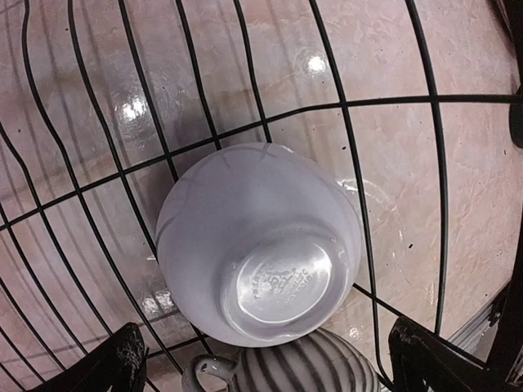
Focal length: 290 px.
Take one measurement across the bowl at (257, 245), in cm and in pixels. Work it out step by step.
Physical span ≈ 9.2 cm
Opposite edges: (189, 320), (323, 171)
Span in pixels = sqrt((323 - 189)^2 + (320 - 171)^2) = 200 px
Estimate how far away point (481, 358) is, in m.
0.45
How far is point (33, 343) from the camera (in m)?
0.15
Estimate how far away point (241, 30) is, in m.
0.16
